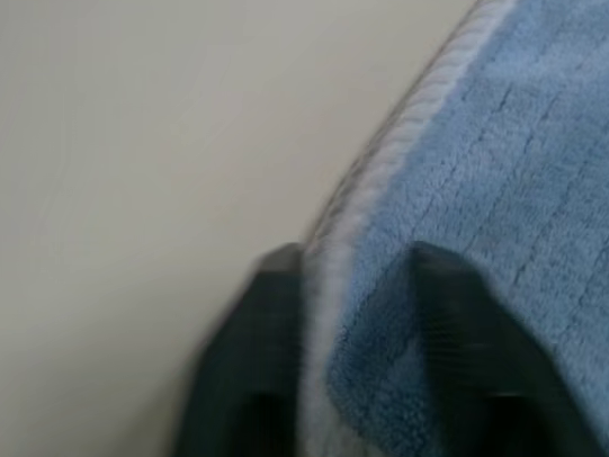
Question: Let me know the depth of the spot at column 538, row 319. In cm, please.
Answer: 8.4

Question: Say the depth of the spot at column 406, row 330. In cm, please.
Answer: 8.7

Question: How far from the camera would you say the spot at column 583, row 343 is (cm)?
Answer: 8.1

Question: How far away from the viewer does the spot at column 361, row 436 sit (cm)?
Answer: 8.0

Question: Straight-line distance, the spot at column 312, row 267 to the spot at column 583, row 343 (cm)?
Answer: 5.3

Question: what is distance of the spot at column 428, row 124 to the camera
In cm, please.
Answer: 10.4

Question: The spot at column 312, row 267 — depth (cm)?
Answer: 9.2

Question: Estimate depth: the spot at column 522, row 290. In cm, please.
Answer: 8.8

